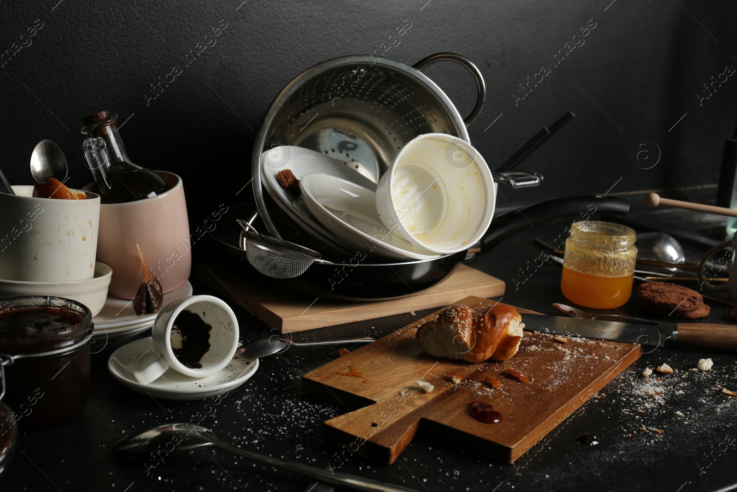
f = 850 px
Input: Which of the white bowl @ (353,217) and the white saucer @ (175,378) is the camera farther from?
Output: It's the white bowl.
Input: Which of the pink ceramic mug @ (150,236) and the metal colander @ (358,115) is the camera farther from?
Output: It's the metal colander.
Input: Which of the point at (585,421) and the point at (338,102) is the camera farther from?
Output: It's the point at (338,102).
Input: how far away is the metal spoon @ (283,345) from the camera in this shot
A rough figure will do.
Output: Close to 76 cm.
Input: Estimate how far from the lens the black frying pan @ (404,272) is. A rough figure will do.
Output: About 86 cm.
Input: How far is the black frying pan @ (404,272) to the white bowl @ (353,217)? A rough figure will do.
Output: They're about 9 cm apart.
Input: The point at (338,102) to the pink ceramic mug @ (150,236), how far? A rough figure will do.
Output: They're about 29 cm apart.
